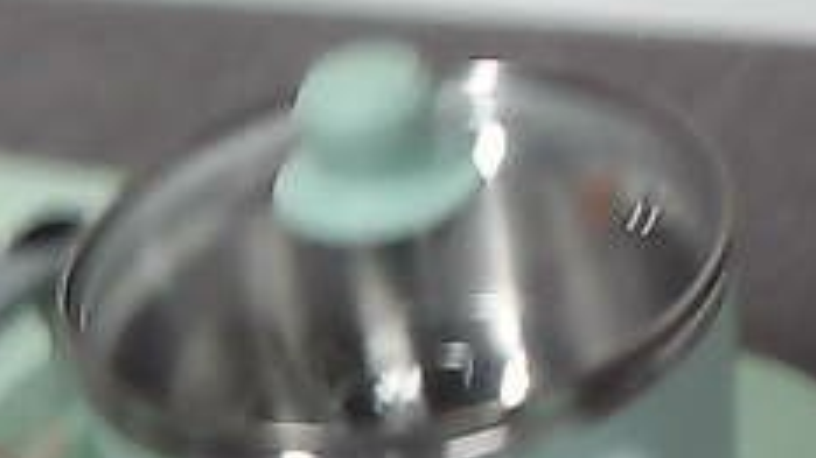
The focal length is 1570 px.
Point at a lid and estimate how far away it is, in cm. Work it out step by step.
Location: (408, 270)
Edges: (84, 380), (701, 140)
Size in the image = sqrt((701 - 84)**2 + (380 - 140)**2) = 662 px
True size ~ 15.6 cm
Distance = focal length * true size / size in the image = 1570 * 15.6 / 662 = 37.0 cm
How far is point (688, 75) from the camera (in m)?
0.740
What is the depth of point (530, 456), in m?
0.317
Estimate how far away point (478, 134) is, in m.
0.391
